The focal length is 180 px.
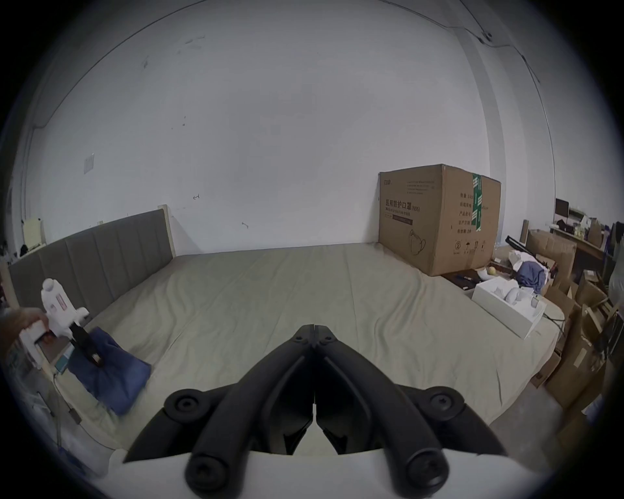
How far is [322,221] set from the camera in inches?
47.81

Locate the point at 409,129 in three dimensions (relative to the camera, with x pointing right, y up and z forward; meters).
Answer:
(0.730, 0.896, 1.061)

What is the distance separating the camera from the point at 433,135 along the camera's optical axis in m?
1.08

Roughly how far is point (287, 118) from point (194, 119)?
651 millimetres

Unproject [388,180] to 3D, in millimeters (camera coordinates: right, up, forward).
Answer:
(488, 446, 1066)

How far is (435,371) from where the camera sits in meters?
0.29

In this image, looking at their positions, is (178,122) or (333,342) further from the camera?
(178,122)

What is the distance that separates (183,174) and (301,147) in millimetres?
821

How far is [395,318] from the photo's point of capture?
0.48 m

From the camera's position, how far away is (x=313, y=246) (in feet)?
3.96

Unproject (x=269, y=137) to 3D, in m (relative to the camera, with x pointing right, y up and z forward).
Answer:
(-0.266, 0.709, 1.008)

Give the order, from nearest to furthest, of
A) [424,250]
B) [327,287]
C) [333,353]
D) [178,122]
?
[333,353]
[327,287]
[424,250]
[178,122]

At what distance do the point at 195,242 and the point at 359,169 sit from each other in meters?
1.24

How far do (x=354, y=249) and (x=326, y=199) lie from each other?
371mm

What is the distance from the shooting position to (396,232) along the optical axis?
3.400 feet

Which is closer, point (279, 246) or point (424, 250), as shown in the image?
point (424, 250)

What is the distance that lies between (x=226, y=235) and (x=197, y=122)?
82.7cm

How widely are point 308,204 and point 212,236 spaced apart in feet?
2.27

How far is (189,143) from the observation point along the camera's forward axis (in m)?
0.94

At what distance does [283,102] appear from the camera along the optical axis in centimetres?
94.0

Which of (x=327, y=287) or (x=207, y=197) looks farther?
(x=207, y=197)

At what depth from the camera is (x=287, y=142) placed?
1.03 metres

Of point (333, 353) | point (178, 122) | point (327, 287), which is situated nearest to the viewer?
point (333, 353)
